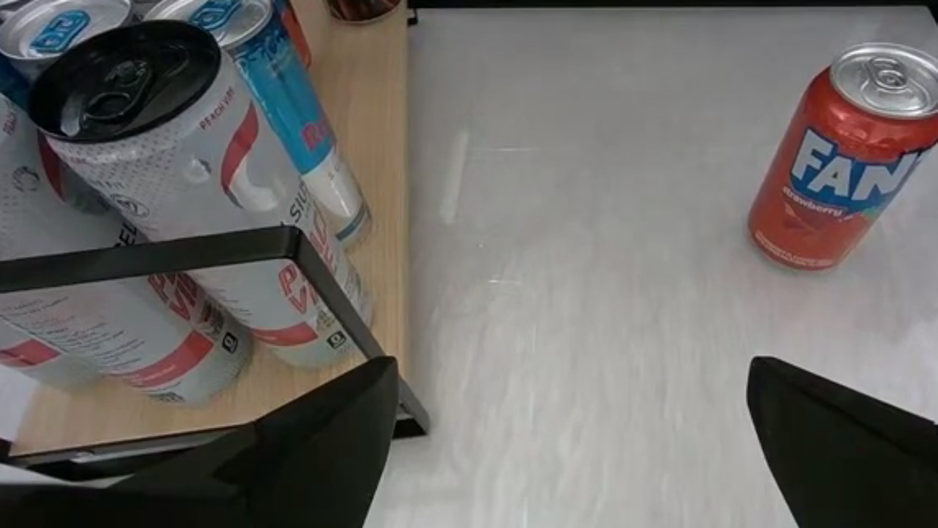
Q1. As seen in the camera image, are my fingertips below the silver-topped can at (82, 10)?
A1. yes

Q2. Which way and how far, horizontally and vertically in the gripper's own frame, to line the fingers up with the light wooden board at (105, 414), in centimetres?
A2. left by 21.7 centimetres, down by 9.4 centimetres

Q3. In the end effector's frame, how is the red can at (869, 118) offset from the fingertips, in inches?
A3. right by 5.9 inches, up by 1.8 inches, forward by 6.2 inches

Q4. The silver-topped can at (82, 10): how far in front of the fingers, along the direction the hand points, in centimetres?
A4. 14.2 centimetres

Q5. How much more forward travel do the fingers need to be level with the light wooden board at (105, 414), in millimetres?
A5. 127 millimetres

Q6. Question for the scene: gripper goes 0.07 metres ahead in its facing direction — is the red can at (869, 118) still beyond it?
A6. yes

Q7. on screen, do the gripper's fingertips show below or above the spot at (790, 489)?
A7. above

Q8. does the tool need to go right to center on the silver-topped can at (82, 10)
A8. no

